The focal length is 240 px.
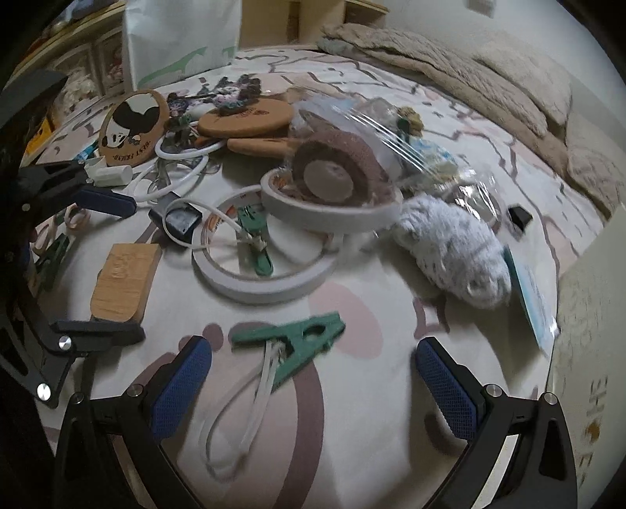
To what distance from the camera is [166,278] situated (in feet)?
0.400

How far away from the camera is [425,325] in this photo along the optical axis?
117mm

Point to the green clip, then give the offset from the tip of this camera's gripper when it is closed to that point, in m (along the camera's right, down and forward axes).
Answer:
(297, 345), offset (-0.009, -0.004, -0.028)

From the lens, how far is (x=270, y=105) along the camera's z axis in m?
0.202

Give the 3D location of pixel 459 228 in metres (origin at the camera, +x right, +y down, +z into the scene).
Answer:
(0.073, -0.021, 0.105)

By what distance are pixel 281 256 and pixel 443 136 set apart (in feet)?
1.069

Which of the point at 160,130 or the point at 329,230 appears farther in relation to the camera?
the point at 160,130

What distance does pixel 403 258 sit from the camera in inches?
5.61

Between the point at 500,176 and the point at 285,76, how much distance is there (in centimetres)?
42.6

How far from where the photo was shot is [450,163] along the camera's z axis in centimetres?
16.5

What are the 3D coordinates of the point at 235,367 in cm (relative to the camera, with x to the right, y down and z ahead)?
(-3.6, 4.4, 9.9)

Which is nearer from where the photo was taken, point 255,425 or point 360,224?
point 255,425

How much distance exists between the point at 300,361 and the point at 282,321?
2.4 centimetres

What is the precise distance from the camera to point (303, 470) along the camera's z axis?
7.4cm

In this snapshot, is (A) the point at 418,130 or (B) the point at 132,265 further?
(A) the point at 418,130

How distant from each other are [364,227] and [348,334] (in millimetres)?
53

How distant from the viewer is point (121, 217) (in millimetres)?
147

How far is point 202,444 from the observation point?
0.075m
